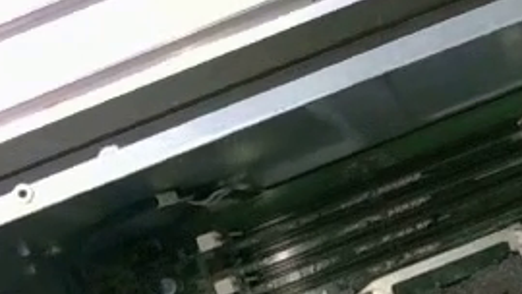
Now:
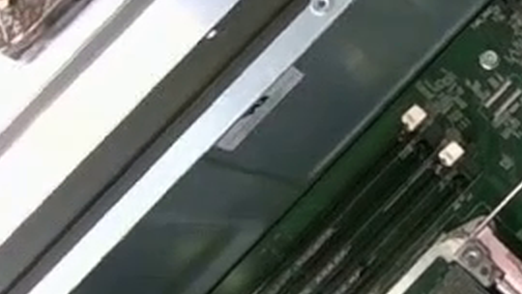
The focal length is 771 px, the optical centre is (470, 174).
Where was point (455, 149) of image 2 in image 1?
out of view
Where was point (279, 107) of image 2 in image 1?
[455, 51]
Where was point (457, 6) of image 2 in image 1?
out of view
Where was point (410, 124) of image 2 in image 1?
out of view
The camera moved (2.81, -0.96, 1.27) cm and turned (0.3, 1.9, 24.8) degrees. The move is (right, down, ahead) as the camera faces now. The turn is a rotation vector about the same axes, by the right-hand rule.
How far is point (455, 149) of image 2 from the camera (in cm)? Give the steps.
Match in image 1: out of view, so can't triangulate
Depth ~ 30.0 cm
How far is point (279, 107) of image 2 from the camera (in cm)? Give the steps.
Match in image 1: (455, 51)
Lens distortion: small
With the camera's turn undone = (455, 51) rotated by (-0.3, -1.9, -24.8) degrees = (381, 78)
Parallax in x = 381 - 279 = 102 px
Pixels from centre = 381 - 470 = -89 px
Depth = (focal length * move right - pixels from centre * move ahead) / parallax = (771 * 2.81 - (-89) * 1.27) / 102 = (2166.51 - (-113.03)) / 102 = 2279.54 / 102 = 22.3 cm
